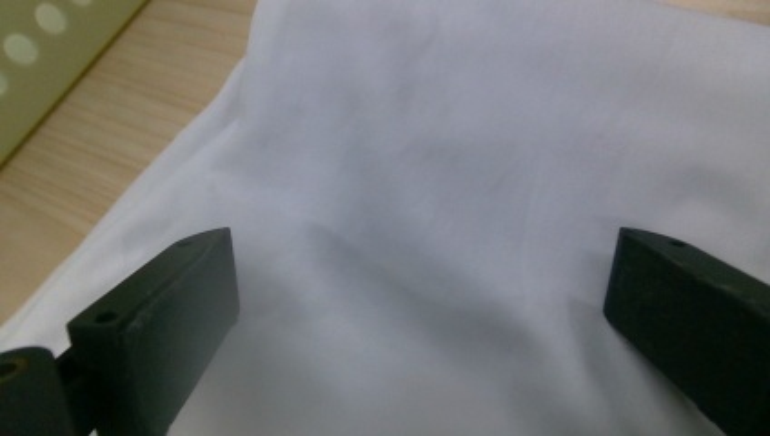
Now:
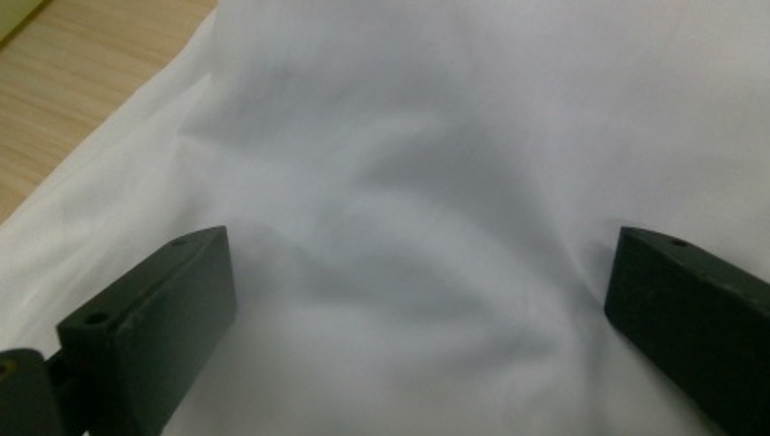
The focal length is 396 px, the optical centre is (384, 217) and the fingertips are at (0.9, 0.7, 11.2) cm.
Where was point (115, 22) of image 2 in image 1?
[155, 74]
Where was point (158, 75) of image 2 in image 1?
[194, 121]
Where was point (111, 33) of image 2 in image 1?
[152, 85]
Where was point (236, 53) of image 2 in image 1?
[258, 97]
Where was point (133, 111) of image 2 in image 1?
[174, 155]
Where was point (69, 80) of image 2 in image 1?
[117, 129]
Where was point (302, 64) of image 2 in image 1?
[313, 101]
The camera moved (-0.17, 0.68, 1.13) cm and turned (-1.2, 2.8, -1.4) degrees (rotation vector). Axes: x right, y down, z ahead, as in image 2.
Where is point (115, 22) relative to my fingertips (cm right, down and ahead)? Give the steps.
Same point in image 1: (155, 74)
Lens distortion: small
Corrected for the turn = (155, 74) rotated by (1.2, -2.8, 1.4) degrees = (130, 54)
Disparity in y = 54 - 22 = 32 px
Pixels from centre = 54 - 217 = -163 px
Depth = (focal length · move down - pixels from centre · move ahead) / disparity = (396 · 0.68 - (-163) · 1.13) / 32 = (269.28 - (-184.19)) / 32 = 453.47 / 32 = 14.2 cm
Right of the camera ≈ -9.8 cm
Down from the camera ≈ -7.1 cm
Offset = (right, down, depth) - fingertips = (-9.8, -7.1, 14.2) - (0.9, 0.7, 11.2) = (-10.7, -7.8, 3.0) cm
If I closed now, would that point be between the fingertips? no
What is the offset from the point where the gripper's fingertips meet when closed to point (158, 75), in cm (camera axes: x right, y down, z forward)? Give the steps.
Same point in image 1: (194, 121)
Lens distortion: small
Corrected for the turn = (194, 121) rotated by (1.2, -2.8, 1.4) degrees = (171, 105)
Disparity in y = 105 - 75 = 30 px
Pixels from centre = 105 - 217 = -112 px
Depth = (focal length · move down - pixels from centre · move ahead) / disparity = (396 · 0.68 - (-112) · 1.13) / 30 = (269.28 - (-126.56)) / 30 = 395.84 / 30 = 13.2 cm
Right of the camera = (x - centre x) · depth / focal length = (158 - 384) · 13.2 / 396 = -7.5 cm
Down from the camera = (y - centre y) · depth / focal length = (75 - 217) · 13.2 / 396 = -4.7 cm
Offset = (right, down, depth) - fingertips = (-7.5, -4.7, 13.2) - (0.9, 0.7, 11.2) = (-8.4, -5.4, 2.0) cm
If I closed now, would that point be between the fingertips? no
